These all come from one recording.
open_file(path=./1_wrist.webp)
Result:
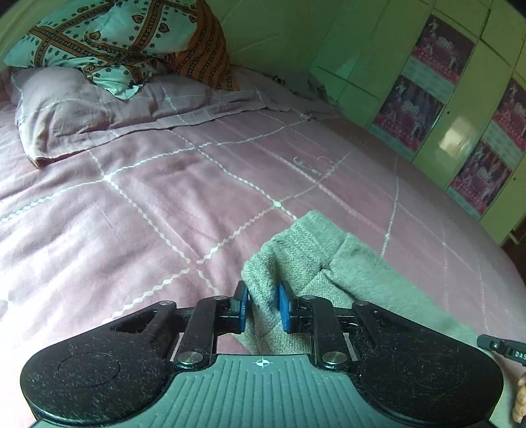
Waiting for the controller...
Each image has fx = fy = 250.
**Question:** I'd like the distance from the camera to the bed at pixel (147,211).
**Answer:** about 21.2 cm

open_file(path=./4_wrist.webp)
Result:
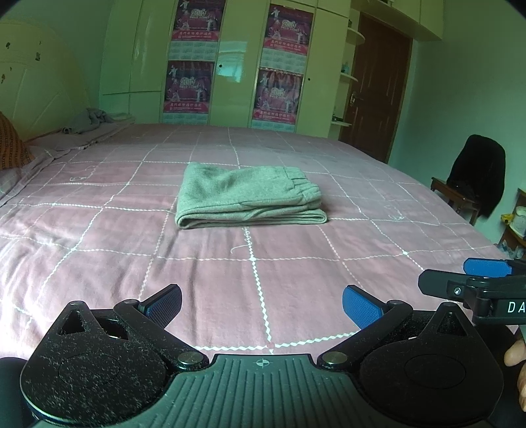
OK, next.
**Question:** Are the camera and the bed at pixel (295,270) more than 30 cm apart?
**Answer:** yes

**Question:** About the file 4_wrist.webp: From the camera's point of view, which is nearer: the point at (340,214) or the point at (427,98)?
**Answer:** the point at (340,214)

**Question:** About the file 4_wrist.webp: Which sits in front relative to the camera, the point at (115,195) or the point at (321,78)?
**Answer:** the point at (115,195)

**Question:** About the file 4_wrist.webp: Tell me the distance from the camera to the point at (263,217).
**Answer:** about 53.4 cm

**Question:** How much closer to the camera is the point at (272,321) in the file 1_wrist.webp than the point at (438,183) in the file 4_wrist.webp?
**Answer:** 176.1 cm

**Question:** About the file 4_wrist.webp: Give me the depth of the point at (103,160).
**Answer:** about 70.3 cm

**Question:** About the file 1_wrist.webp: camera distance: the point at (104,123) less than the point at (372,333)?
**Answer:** no

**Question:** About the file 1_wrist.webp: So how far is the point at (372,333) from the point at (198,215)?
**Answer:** about 19.4 cm

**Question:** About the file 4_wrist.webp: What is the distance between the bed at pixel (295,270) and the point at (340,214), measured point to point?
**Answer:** about 28.8 cm

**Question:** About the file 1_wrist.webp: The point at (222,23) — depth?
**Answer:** about 66.7 cm

